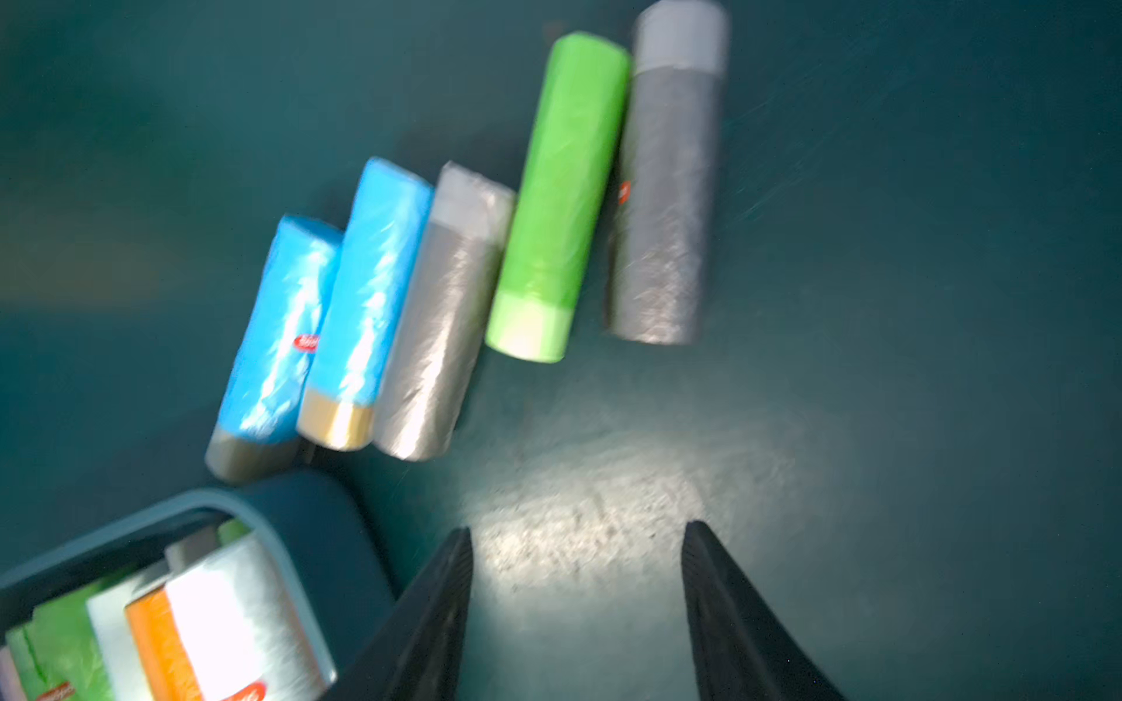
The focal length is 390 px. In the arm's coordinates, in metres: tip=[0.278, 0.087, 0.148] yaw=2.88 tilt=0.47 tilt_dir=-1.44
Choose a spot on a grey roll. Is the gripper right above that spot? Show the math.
Grey roll: at (672, 129)
Spot straight below the gripper: (614, 419)
Offset right in the picture ≈ 0.028 m
Offset up in the picture ≈ 0.136 m
Picture right, in the arm's axes = (cos(yaw), sin(yaw)) = (cos(2.88), sin(2.88)) = (-0.966, 0.259)
Picture up, in the arm's axes = (-sin(yaw), cos(yaw)) = (-0.259, -0.966)
Move = offset right · picture right + offset up · picture up = 0.028 · (-0.966, 0.259) + 0.136 · (-0.259, -0.966) = (-0.062, -0.124) m
New position = tip + move = (0.278, 0.087) + (-0.062, -0.124) = (0.216, -0.037) m
Length of the move = √((-0.062)² + (-0.124)²) = 0.139 m
Lined up (within 0.02 m)? 0.139 ≥ 0.02, so no
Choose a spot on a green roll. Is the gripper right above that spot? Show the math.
Green roll: at (578, 120)
Spot straight below the gripper: (614, 419)
Offset right in the picture ≈ -0.016 m
Offset up in the picture ≈ 0.144 m
Picture right, in the arm's axes = (cos(yaw), sin(yaw)) = (cos(2.88), sin(2.88)) = (-0.966, 0.259)
Picture up, in the arm's axes = (-sin(yaw), cos(yaw)) = (-0.259, -0.966)
Move = offset right · picture right + offset up · picture up = -0.016 · (-0.966, 0.259) + 0.144 · (-0.259, -0.966) = (-0.022, -0.143) m
New position = tip + move = (0.278, 0.087) + (-0.022, -0.143) = (0.256, -0.056) m
Length of the move = √((-0.022)² + (-0.143)²) = 0.145 m
Lined up (within 0.02 m)? 0.145 ≥ 0.02, so no
